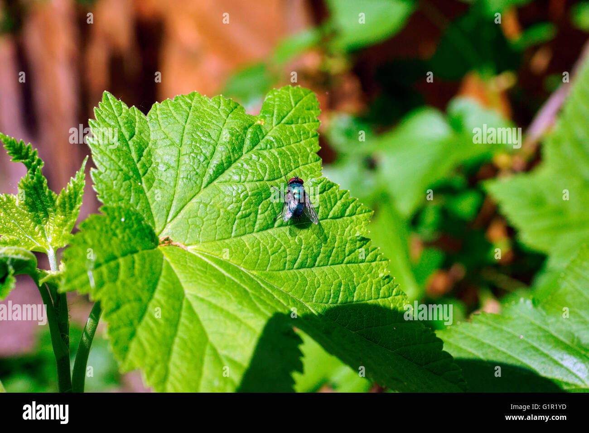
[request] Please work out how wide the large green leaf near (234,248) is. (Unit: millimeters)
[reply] 84 millimeters
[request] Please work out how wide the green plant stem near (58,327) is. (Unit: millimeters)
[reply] 3 millimeters
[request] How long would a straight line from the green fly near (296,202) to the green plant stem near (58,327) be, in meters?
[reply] 0.050 meters
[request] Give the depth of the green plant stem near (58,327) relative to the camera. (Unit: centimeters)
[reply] 10.5 centimeters
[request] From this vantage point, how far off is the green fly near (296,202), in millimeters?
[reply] 118 millimeters
